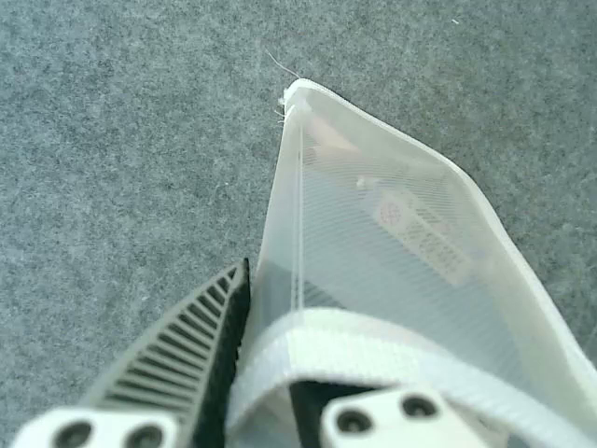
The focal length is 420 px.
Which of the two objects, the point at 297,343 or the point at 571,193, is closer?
the point at 297,343

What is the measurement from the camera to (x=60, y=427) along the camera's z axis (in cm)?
6.9

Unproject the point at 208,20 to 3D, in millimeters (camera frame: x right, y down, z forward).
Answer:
(-52, -119, 246)

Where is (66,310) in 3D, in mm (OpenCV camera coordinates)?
(-130, 48, 238)

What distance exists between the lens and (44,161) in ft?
0.768

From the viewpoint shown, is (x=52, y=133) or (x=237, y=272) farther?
(x=52, y=133)

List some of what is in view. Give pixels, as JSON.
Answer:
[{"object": "white mesh pouch", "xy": [392, 253]}]

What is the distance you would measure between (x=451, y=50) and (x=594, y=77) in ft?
0.349

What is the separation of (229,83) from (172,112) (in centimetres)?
3.8

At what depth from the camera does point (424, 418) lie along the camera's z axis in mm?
70

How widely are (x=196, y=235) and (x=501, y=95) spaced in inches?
8.44

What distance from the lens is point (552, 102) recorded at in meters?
0.282

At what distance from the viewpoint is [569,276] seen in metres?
0.287

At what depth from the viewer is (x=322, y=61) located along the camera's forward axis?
0.842 ft

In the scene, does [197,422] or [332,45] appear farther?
[332,45]

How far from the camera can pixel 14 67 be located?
23.1 cm

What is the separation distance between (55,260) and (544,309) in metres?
0.300

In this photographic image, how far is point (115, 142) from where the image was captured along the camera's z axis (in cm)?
24.0
